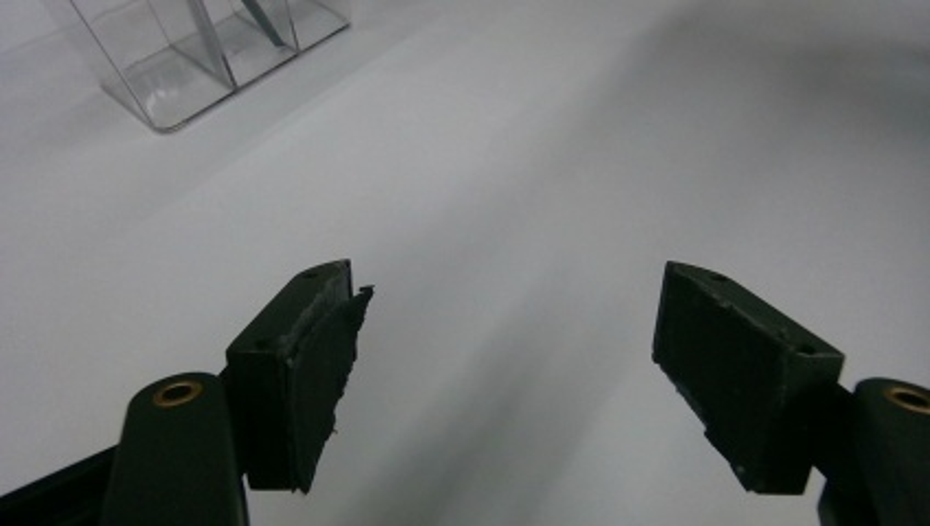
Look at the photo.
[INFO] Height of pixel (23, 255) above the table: 0.0 inches
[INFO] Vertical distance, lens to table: 6.7 inches
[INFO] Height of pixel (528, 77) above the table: 0.0 inches
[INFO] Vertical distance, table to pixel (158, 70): 1.2 inches
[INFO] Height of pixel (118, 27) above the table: 2.1 inches
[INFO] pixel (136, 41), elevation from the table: 1.8 inches
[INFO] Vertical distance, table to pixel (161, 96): 0.7 inches
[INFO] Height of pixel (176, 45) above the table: 1.4 inches
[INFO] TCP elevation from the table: 2.8 inches
